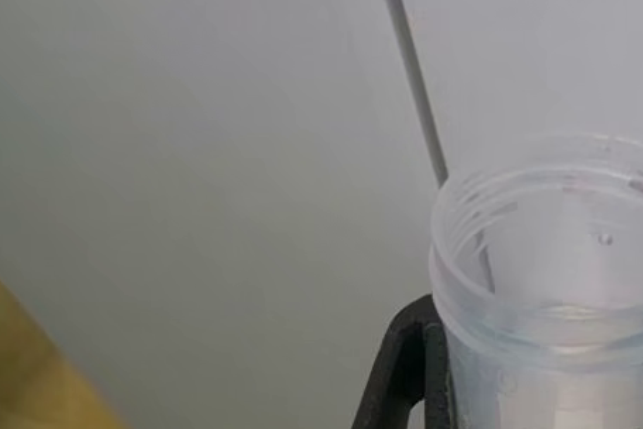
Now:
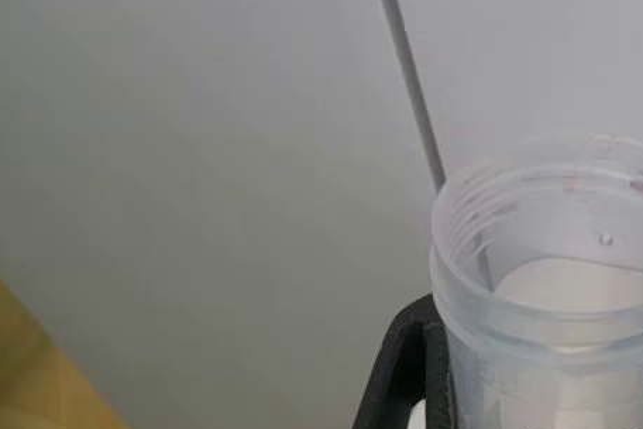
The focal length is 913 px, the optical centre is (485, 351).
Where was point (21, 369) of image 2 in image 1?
[29, 375]
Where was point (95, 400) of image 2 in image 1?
[102, 407]
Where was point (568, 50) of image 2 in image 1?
[586, 120]
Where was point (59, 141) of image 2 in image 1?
[80, 179]
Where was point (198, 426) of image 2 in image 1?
out of view
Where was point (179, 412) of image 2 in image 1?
out of view
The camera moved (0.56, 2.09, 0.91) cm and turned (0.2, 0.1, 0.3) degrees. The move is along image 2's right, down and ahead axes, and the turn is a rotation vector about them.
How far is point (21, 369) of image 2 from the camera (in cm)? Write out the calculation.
In image 1: (29, 375)
Lens distortion: small
Corrected for the turn = (29, 375) rotated by (-0.2, -0.1, -0.3) degrees = (27, 381)
Disparity in y = 381 - 369 = 12 px
Pixels from centre = 381 - 351 = 30 px
Depth = (focal length * move down - pixels from centre * move ahead) / disparity = (913 * 2.09 - 30 * 0.91) / 12 = (1908.17 - 27.3) / 12 = 1880.87 / 12 = 156.7 cm
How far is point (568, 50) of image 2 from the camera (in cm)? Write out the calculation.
In image 1: (586, 120)
Lens distortion: small
Corrected for the turn = (586, 120) rotated by (-0.2, -0.1, -0.3) degrees = (583, 123)
Disparity in y = 123 - 50 = 73 px
Pixels from centre = 123 - 351 = -228 px
Depth = (focal length * move down - pixels from centre * move ahead) / disparity = (913 * 2.09 - (-228) * 0.91) / 73 = (1908.17 - (-207.48)) / 73 = 2115.65 / 73 = 29.0 cm
